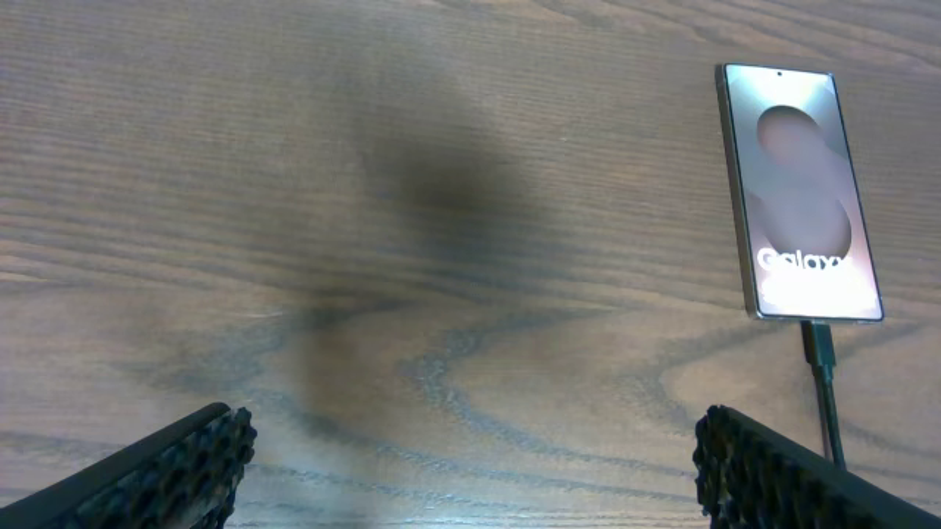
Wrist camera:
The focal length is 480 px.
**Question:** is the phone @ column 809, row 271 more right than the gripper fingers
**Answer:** yes

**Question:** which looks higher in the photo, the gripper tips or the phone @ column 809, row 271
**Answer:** the phone @ column 809, row 271

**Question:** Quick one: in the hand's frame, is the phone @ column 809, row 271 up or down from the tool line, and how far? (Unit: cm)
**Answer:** 4.9 centimetres down

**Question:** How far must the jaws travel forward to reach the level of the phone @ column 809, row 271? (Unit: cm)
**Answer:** approx. 16.9 centimetres

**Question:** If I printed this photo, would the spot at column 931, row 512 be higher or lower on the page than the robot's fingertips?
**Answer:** lower

